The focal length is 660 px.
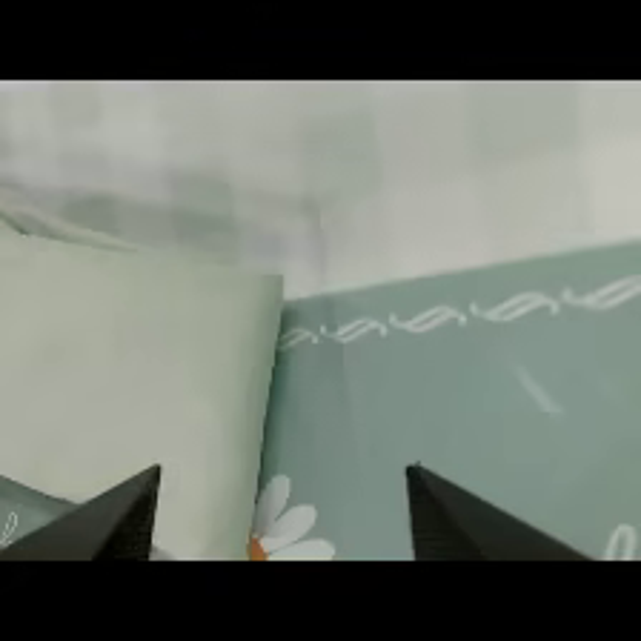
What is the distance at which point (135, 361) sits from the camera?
341mm

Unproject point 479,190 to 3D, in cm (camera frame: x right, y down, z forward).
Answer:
(7.8, -6.5, 25.5)

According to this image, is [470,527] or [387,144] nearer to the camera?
[470,527]

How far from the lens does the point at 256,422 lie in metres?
0.32

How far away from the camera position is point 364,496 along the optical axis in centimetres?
28.9

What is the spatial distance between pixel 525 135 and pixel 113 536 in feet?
0.66

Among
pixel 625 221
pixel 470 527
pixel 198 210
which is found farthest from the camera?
pixel 198 210

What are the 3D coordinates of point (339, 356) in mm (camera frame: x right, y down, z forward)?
(27, 0, 293)

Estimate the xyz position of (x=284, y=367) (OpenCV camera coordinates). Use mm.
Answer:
(3, 5, 311)

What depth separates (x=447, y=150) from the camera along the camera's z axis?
26.1 cm

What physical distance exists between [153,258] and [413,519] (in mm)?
206

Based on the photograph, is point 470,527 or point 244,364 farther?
point 244,364

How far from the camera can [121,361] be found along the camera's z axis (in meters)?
0.34

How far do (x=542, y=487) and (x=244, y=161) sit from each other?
195mm

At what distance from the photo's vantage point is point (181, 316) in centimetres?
32.7

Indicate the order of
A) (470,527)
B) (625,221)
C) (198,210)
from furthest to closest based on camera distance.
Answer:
(198,210) > (625,221) > (470,527)

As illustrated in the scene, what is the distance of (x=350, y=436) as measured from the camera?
291 millimetres

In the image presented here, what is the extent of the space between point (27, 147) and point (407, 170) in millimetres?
242

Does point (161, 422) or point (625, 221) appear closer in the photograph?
point (625, 221)

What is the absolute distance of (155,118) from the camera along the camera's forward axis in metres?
0.34

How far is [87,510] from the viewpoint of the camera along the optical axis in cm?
15.6

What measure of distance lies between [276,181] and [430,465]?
14.5 centimetres

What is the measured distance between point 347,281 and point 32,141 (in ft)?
0.73
